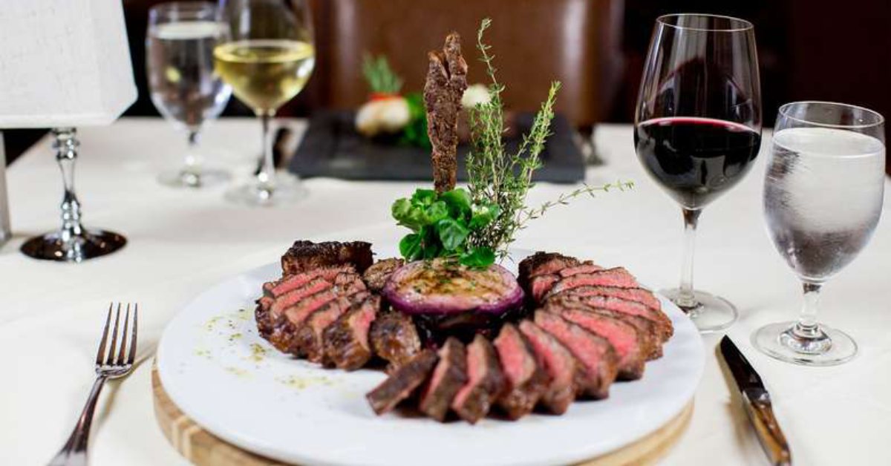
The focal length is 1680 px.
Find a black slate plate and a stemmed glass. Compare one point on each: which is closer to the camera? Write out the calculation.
Black slate plate: at (408, 161), depth ~ 155.7 cm
Stemmed glass: at (699, 129), depth ~ 116.7 cm
Depths: 116.7 < 155.7
Closer: stemmed glass
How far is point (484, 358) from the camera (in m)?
0.98
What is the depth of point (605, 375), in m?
0.99
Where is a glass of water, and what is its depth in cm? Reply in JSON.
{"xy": [820, 214], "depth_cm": 110.4}
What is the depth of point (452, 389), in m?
0.97
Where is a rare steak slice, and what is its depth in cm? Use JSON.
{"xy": [615, 293], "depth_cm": 108.4}
